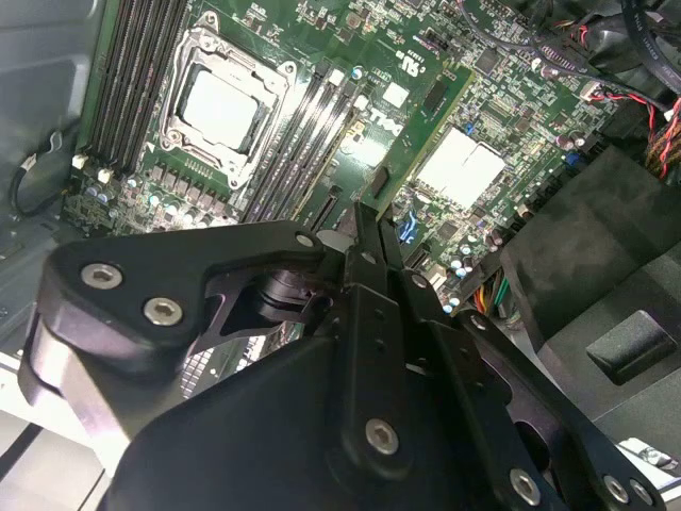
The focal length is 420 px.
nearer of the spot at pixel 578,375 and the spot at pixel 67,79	the spot at pixel 578,375
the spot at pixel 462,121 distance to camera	27 cm
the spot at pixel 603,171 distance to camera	24 cm
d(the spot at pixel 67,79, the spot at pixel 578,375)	35 cm
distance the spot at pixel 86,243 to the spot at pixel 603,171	26 cm
